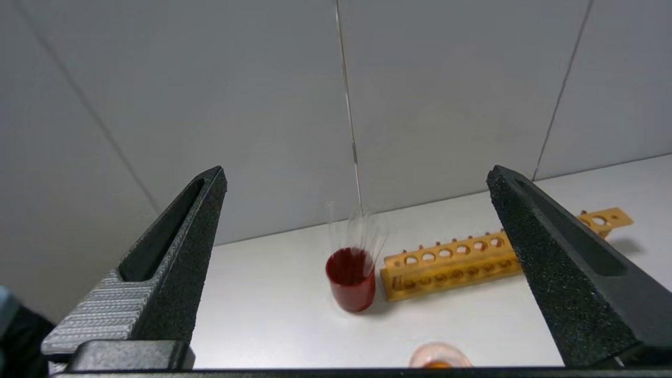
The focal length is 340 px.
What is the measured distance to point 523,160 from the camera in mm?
709

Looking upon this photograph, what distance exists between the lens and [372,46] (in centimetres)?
53.3

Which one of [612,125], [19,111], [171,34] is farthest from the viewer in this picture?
[612,125]

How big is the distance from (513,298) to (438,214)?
0.734ft

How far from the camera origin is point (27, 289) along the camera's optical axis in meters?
0.796

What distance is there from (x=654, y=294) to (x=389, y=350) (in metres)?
0.522

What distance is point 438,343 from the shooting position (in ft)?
1.740

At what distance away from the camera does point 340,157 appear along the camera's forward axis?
65.7 cm

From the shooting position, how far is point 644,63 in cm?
59.9

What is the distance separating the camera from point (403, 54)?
0.545 metres

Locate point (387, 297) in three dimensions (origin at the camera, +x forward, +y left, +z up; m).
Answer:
(0.596, -0.097, -0.195)

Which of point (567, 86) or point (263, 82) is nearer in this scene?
point (263, 82)

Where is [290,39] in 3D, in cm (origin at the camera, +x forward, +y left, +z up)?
(51.5, 6.5, 22.4)

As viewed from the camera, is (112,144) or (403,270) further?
(112,144)

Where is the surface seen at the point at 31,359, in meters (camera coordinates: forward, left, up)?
(1.010, 0.905, -0.520)

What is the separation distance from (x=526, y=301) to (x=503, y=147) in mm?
297

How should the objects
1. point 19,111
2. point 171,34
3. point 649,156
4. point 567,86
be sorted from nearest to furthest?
point 171,34 → point 19,111 → point 567,86 → point 649,156

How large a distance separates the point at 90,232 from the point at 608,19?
3.405ft

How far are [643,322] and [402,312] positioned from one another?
55.2 centimetres

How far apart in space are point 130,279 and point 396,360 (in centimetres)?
52.9

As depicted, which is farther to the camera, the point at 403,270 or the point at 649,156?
the point at 649,156

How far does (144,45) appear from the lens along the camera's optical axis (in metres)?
0.497

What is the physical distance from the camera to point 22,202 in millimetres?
643
